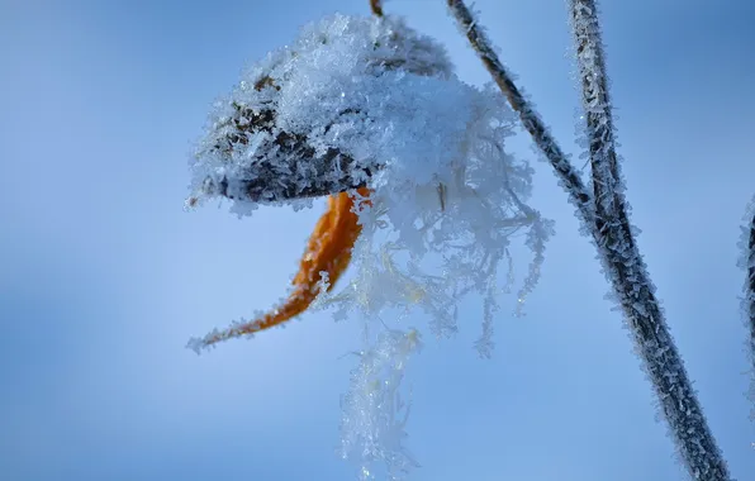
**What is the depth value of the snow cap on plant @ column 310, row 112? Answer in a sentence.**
The distance between the lens and the snow cap on plant @ column 310, row 112 is 7 inches.

